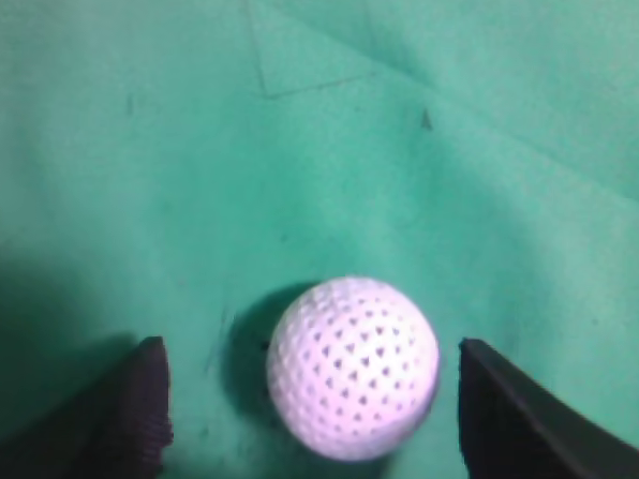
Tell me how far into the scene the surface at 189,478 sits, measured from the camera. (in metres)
Roughly 0.144 m.

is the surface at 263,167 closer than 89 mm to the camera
No.

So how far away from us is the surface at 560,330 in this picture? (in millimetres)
Roughly 148 mm.

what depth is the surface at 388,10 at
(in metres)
Roughly 0.147 m.

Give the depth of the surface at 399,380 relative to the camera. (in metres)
Roughly 0.111 m.

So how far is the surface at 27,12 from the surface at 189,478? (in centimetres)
Roughly 13.1 cm.

